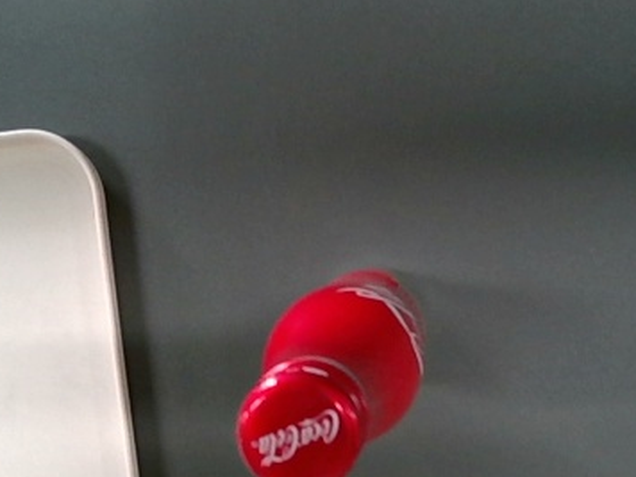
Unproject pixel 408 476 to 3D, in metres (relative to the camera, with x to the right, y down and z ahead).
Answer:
(0.044, 0.116, 0.326)

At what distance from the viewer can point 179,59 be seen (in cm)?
34.2

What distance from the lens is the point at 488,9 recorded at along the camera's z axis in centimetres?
31.8

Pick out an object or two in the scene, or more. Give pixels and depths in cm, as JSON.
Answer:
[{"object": "bottle", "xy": [329, 381], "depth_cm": 15.1}]

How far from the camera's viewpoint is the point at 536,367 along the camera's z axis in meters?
0.315

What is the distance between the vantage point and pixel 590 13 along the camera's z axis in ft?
1.019

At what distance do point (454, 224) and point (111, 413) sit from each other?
0.634ft

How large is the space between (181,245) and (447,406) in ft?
0.493

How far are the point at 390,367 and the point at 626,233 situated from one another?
0.174 m

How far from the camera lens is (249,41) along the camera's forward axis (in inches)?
13.24

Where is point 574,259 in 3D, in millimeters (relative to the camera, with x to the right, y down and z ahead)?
(120, 10, 312)

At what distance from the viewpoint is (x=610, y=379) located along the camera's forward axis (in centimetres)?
31.0

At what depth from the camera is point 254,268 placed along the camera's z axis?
13.25 inches

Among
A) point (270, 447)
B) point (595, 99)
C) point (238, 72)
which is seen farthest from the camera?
point (238, 72)

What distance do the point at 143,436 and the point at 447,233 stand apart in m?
0.181

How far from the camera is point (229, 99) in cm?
33.8

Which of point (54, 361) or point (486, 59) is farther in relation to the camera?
point (54, 361)

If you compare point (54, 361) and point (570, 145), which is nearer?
point (570, 145)
